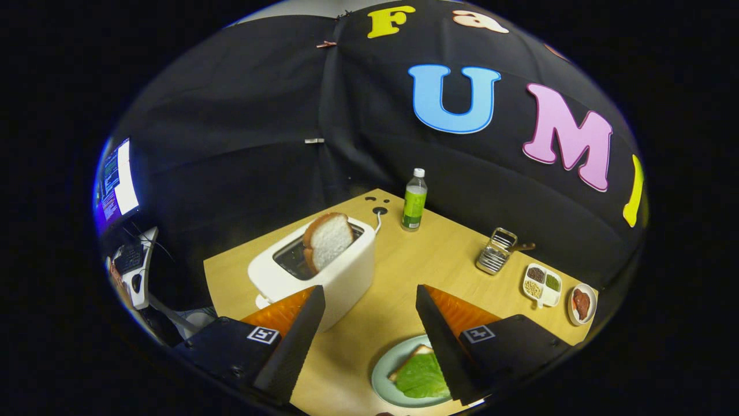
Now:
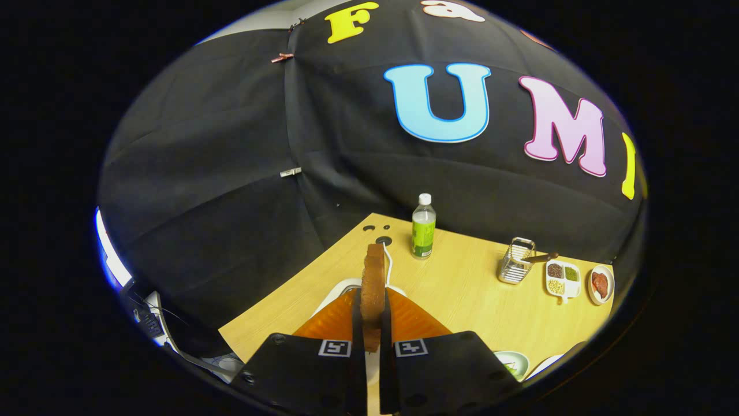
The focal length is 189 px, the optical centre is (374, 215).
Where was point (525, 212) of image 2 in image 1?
[515, 209]
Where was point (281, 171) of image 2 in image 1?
[306, 139]
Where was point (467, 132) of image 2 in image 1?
[471, 125]
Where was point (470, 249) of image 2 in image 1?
[454, 232]
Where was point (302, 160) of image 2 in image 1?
[326, 133]
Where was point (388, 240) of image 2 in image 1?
[384, 211]
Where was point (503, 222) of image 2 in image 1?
[493, 216]
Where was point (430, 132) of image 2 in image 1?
[438, 122]
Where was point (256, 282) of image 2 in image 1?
[257, 232]
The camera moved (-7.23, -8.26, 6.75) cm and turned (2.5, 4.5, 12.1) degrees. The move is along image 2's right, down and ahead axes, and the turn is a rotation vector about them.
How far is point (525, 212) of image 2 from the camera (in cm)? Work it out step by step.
Match in image 1: (515, 209)
Lens distortion: too large to triangulate
Estimated depth ≈ 47.3 cm
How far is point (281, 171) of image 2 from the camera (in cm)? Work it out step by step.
Match in image 1: (306, 139)
Lens distortion: too large to triangulate
Estimated depth ≈ 70.9 cm
